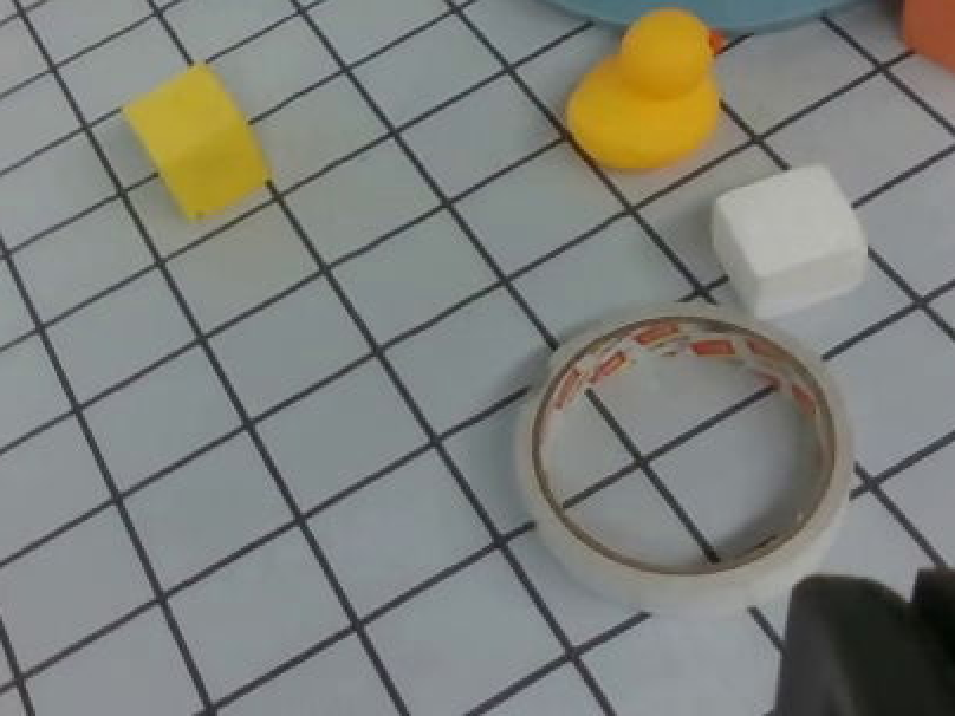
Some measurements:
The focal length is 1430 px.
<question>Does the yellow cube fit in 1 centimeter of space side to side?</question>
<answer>no</answer>
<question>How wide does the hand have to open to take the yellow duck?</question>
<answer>around 5.6 centimeters</answer>
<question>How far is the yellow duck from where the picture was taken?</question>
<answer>around 47.6 centimeters</answer>
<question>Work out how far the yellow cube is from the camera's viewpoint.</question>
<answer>around 49.9 centimeters</answer>
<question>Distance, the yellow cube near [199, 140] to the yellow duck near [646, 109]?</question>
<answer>around 15.2 centimeters</answer>
